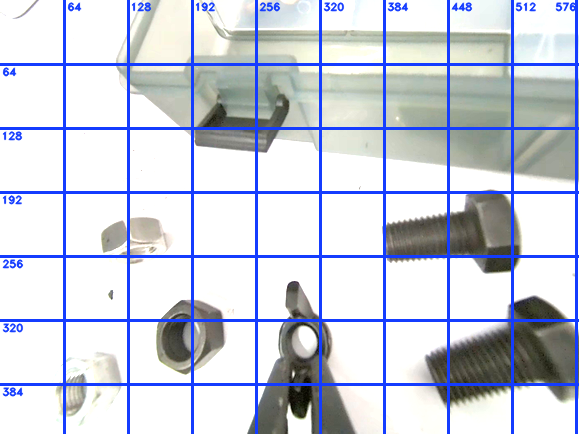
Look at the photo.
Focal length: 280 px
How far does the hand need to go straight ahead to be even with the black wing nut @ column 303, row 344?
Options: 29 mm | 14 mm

14 mm

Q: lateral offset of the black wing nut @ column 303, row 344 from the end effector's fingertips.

Right by 4 mm.

